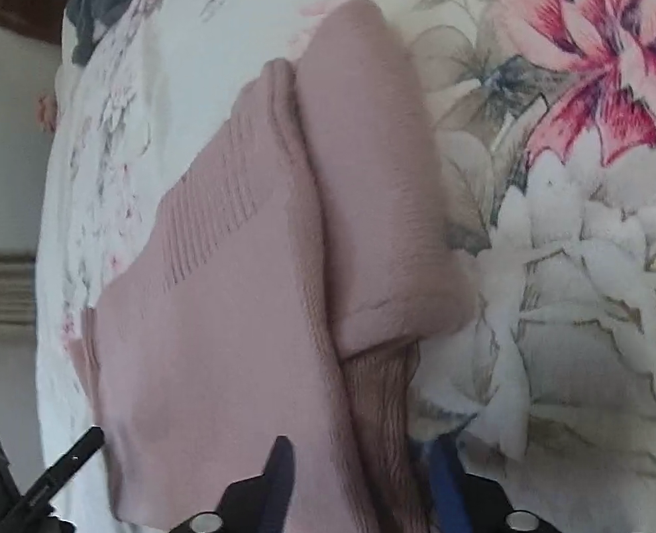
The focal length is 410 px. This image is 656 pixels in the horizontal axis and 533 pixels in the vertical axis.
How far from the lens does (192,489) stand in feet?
0.796

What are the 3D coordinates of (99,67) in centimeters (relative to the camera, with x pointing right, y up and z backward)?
(-52.5, 47.9, -74.8)

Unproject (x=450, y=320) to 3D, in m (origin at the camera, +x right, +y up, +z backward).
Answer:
(0.040, -0.017, -0.128)

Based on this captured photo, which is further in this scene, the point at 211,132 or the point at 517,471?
the point at 211,132

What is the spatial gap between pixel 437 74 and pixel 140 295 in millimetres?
284

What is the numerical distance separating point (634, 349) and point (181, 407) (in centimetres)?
26.1

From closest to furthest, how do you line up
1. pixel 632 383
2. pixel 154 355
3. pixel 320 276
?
pixel 632 383 < pixel 320 276 < pixel 154 355

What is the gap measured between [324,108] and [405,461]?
0.488ft

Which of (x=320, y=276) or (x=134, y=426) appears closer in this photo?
(x=320, y=276)

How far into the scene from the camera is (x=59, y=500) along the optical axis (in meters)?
0.637

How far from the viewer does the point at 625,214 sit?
0.090m

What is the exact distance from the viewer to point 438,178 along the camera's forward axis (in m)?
0.142

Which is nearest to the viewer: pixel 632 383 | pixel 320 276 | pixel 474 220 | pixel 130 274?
pixel 632 383

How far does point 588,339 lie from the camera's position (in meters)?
0.094

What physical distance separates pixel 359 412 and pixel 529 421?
6.4 cm

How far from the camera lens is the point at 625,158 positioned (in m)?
0.090

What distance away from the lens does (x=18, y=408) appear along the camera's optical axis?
3.596 feet

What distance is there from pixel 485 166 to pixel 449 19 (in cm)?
7.4

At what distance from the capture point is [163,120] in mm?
406

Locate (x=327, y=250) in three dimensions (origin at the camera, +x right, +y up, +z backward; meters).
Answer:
(0.000, 0.006, -0.162)

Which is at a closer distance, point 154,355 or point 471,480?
point 471,480

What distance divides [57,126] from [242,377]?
128.4 centimetres

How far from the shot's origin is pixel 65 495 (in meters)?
0.605
